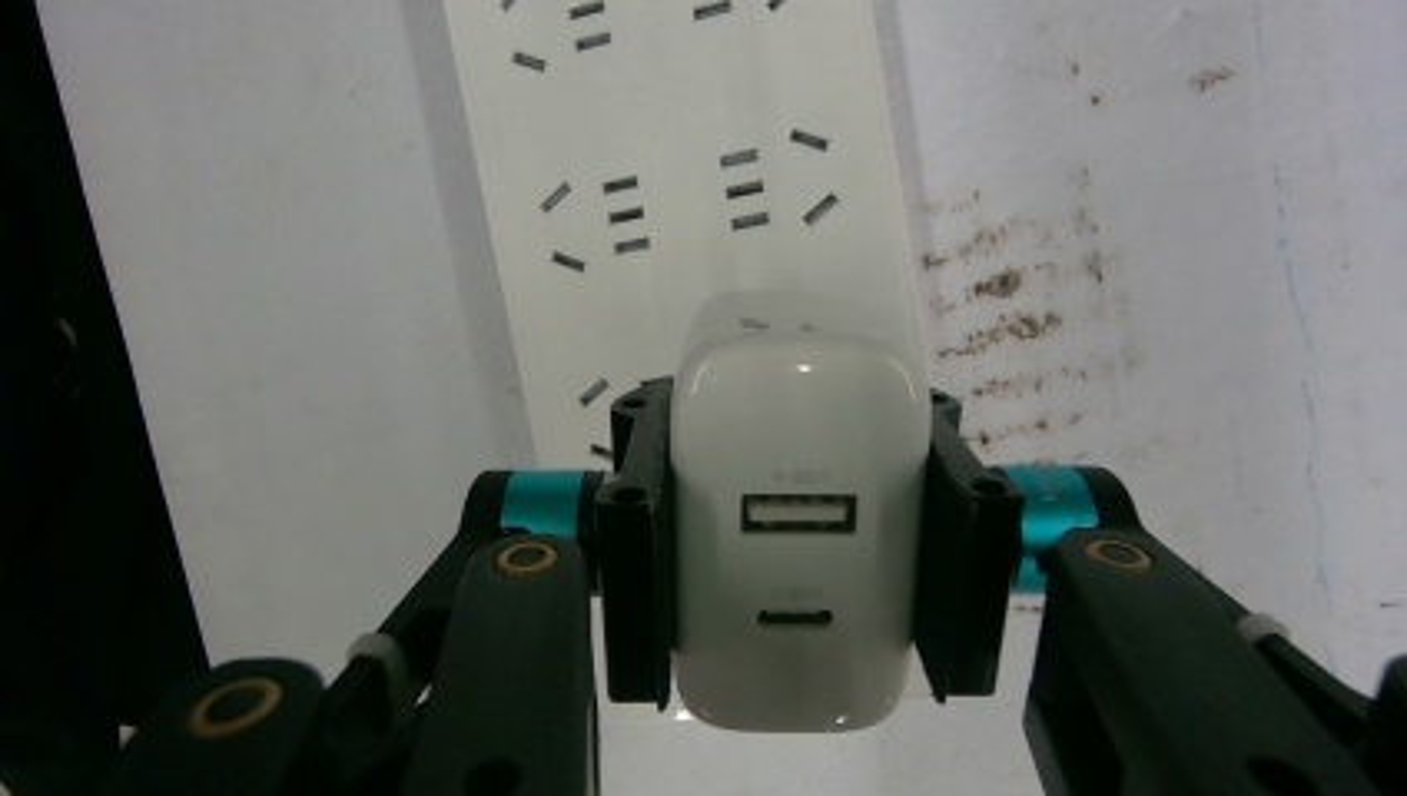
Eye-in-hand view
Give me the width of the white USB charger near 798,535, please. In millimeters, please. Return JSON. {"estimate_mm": 30}
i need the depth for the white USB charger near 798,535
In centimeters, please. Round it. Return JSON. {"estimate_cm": 9}
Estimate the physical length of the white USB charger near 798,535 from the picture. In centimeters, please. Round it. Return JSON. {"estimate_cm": 5}
